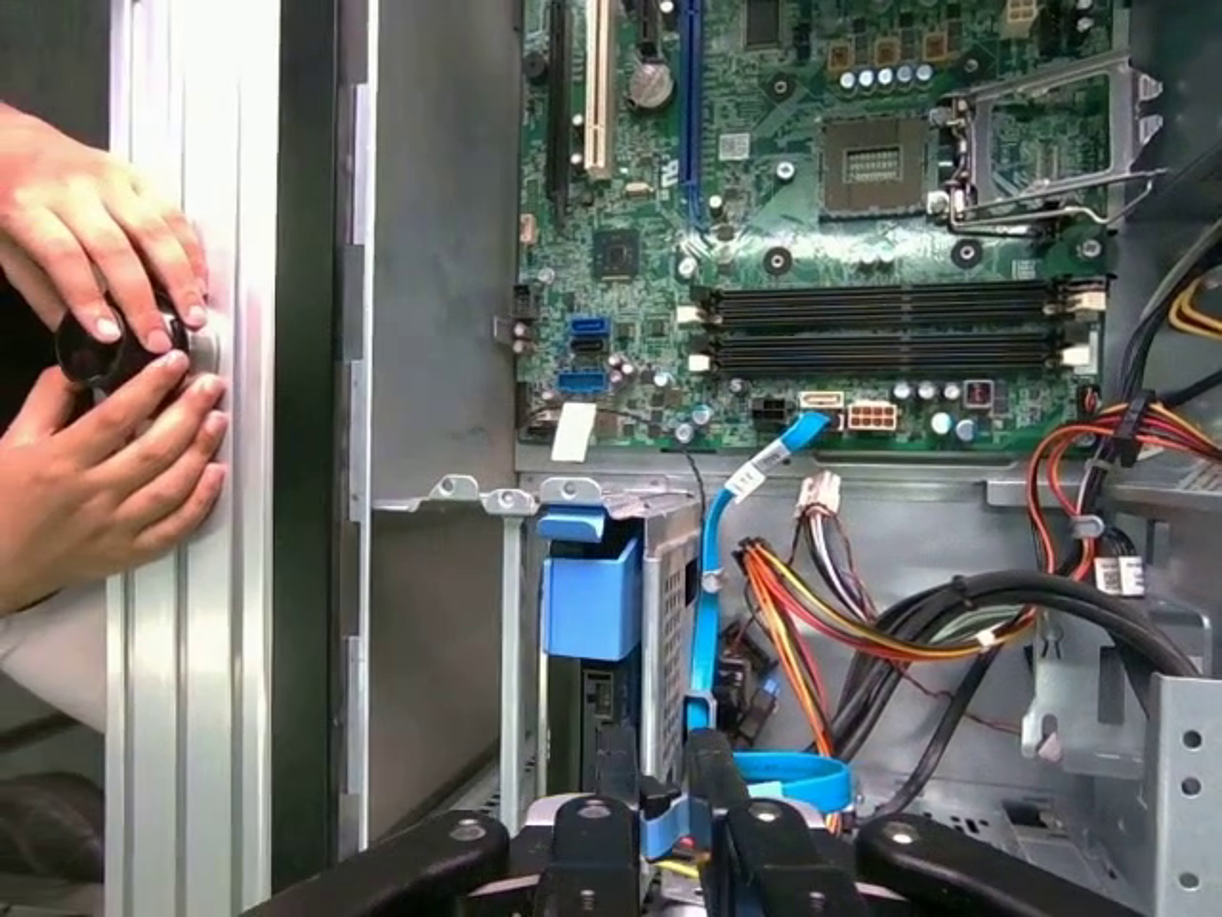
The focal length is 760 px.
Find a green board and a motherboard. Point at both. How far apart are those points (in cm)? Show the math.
Green board: pixel (778, 106), depth ≈ 32.0 cm
Motherboard: pixel (799, 205), depth ≈ 31.8 cm
Difference in the image plane ≈ 4.4 cm
Depth difference = 32.0 − 31.8 = 0.2 cm
Straight-line distance = √(difference in the image plane² + depth difference²) = √(4.4² + 0.2²) = 4.4 cm
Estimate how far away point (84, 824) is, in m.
0.982
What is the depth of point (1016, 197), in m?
0.281
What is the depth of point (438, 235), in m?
0.291
